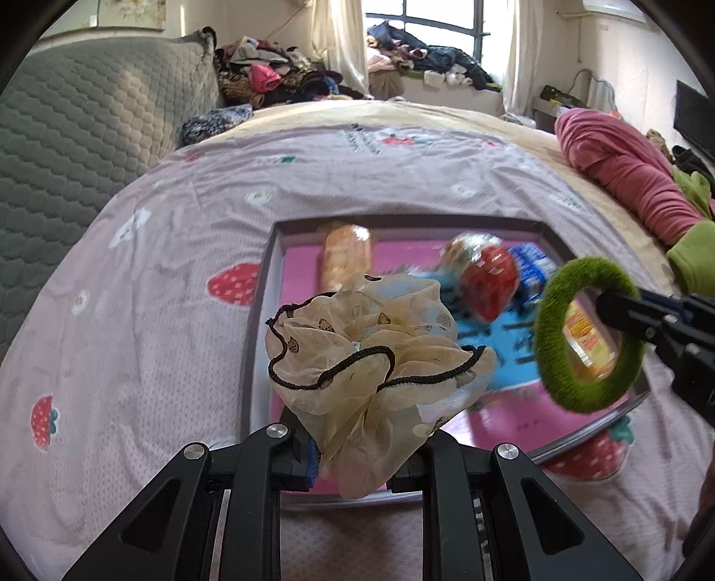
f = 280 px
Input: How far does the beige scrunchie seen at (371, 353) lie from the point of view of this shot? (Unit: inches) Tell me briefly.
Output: The beige scrunchie seen at (371, 353) lies at roughly 3 inches from the camera.
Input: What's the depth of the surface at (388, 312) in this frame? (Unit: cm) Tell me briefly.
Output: The distance from the camera to the surface at (388, 312) is 11 centimetres.
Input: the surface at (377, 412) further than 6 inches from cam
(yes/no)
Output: No
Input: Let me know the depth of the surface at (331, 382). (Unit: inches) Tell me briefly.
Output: The distance between the lens and the surface at (331, 382) is 3 inches.
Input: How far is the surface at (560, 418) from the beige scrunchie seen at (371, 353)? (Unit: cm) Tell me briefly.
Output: From the surface at (560, 418) to the beige scrunchie seen at (371, 353) it is 17 centimetres.
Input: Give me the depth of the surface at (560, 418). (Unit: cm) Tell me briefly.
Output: The surface at (560, 418) is at a depth of 14 centimetres.
